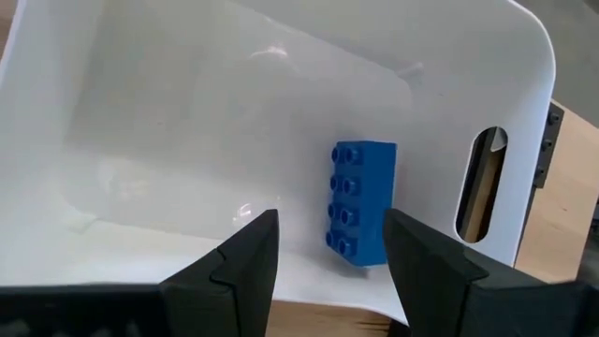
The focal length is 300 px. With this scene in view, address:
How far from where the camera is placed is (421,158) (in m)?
0.19

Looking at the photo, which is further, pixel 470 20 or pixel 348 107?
pixel 348 107

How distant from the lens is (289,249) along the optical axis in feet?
0.60

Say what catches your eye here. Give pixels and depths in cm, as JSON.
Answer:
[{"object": "blue brick", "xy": [361, 201], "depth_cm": 16.2}, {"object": "white tray", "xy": [187, 131], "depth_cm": 16.1}]

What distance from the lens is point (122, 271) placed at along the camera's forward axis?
0.498 ft

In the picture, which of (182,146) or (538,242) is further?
(538,242)

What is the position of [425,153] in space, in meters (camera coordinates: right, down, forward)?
(0.076, -0.010, 0.191)

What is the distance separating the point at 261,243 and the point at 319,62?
137mm

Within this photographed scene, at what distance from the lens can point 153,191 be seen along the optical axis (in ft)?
0.51

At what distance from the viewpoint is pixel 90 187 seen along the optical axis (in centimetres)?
14.6

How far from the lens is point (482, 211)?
21.3 cm

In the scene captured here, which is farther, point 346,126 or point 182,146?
point 346,126

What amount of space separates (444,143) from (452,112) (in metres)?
0.02

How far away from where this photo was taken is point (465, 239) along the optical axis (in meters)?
0.21

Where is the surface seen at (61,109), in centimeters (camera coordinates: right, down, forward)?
(-11.4, -2.8, 14.1)

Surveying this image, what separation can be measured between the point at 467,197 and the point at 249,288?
188mm

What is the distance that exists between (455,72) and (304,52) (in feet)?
0.28

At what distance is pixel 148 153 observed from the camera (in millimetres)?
155
